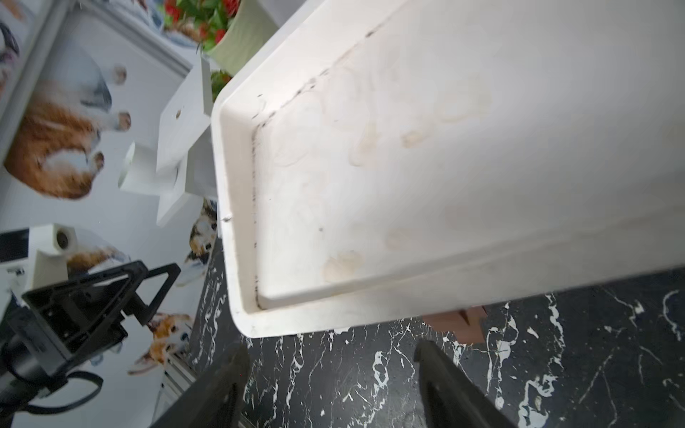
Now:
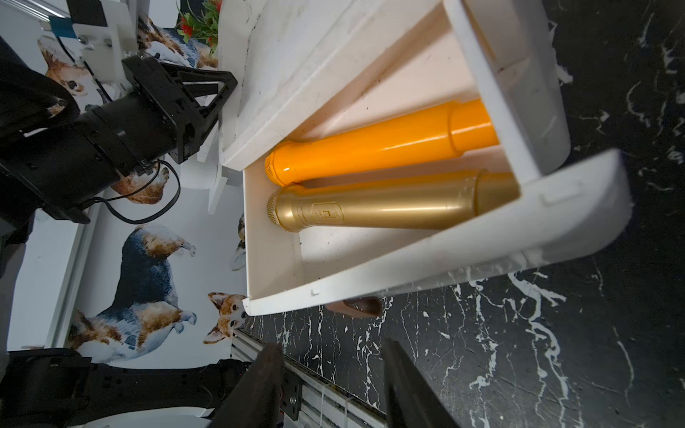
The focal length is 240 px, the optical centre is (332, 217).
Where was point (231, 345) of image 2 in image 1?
[164, 373]
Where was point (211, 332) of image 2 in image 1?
[140, 361]
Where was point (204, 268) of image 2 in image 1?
hidden
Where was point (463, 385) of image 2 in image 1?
out of view
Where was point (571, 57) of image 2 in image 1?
hidden
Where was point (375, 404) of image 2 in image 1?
on the gripper
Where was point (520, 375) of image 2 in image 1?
out of view
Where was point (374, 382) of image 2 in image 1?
on the gripper
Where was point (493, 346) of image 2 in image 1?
out of view
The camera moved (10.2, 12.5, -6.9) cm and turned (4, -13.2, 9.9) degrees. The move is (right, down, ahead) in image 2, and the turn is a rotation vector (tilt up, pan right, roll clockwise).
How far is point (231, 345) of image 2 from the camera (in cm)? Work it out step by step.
Match in image 1: (164, 373)
Lens distortion: small, but non-square pixels can throw off triangulation
Depth ≈ 78.0 cm
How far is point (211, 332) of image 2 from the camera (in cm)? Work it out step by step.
Match in image 1: (140, 361)
Lens distortion: small, but non-square pixels can throw off triangulation
Depth ≈ 74.8 cm
